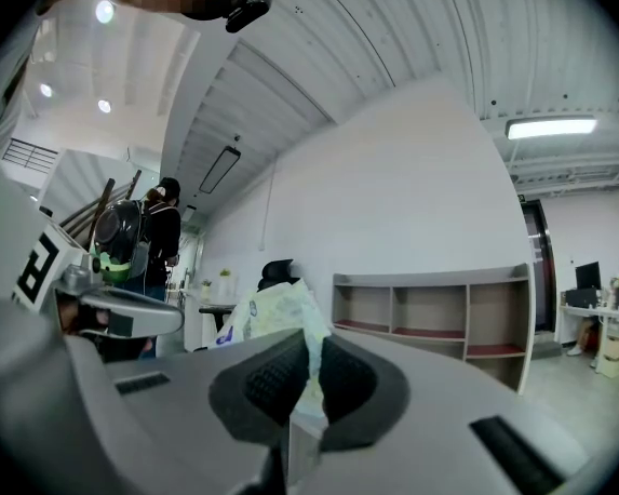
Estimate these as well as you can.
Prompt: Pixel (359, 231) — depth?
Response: 0.975 m

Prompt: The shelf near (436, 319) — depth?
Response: 0.588 m

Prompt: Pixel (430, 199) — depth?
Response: 0.720 m

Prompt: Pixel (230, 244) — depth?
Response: 2.357 m

